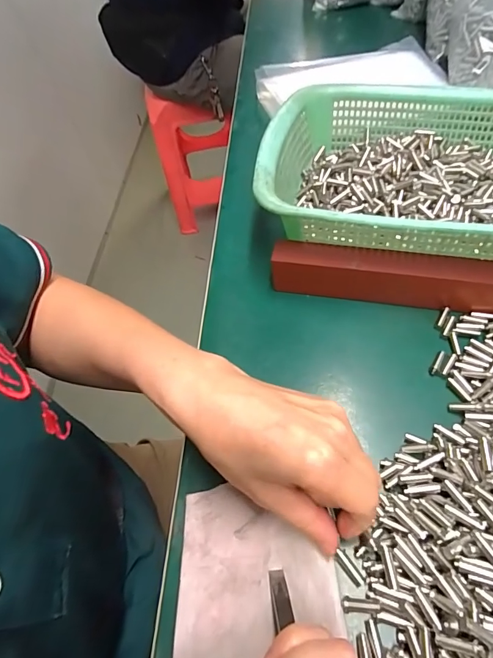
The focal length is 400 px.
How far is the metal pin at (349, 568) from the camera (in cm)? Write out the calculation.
Edge pixels: (336, 550), (364, 585)
True size ≈ 2.5 cm
Apparent size = √((364 − 336)² + (585 − 550)²) = 45 px
Distance from the camera = focal length × true size ÷ apparent size = 400 × 2.5 ÷ 45 = 22.2 cm
